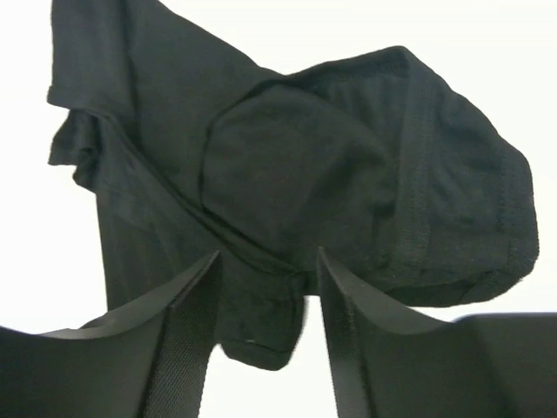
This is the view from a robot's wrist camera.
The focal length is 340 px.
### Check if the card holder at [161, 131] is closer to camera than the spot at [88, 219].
I can't spot any card holder.

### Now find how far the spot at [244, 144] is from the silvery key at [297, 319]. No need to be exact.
This photo doesn't show any silvery key.

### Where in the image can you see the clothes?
[261, 331]

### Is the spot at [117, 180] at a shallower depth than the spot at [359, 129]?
No.

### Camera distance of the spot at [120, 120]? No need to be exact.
Around 27 cm.

